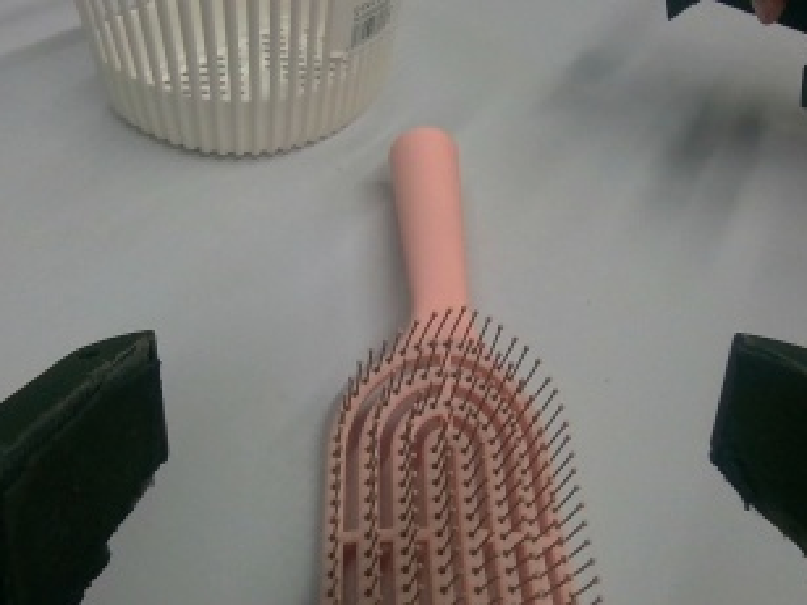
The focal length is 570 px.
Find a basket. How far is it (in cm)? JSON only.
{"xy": [237, 66], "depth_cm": 21.7}
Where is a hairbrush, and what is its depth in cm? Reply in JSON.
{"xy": [449, 498], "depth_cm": 16.3}
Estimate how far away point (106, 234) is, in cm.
22.1
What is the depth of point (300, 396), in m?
0.191
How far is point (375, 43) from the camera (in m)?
0.254
